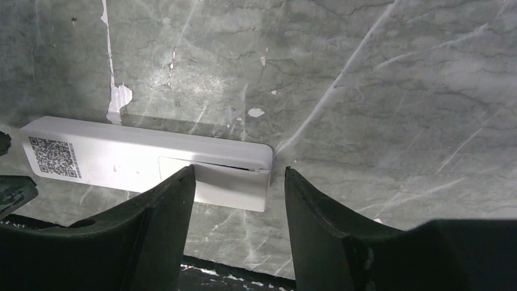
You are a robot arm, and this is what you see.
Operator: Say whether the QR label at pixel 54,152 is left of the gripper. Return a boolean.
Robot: True
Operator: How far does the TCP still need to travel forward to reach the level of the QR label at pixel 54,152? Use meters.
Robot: 0.017 m.
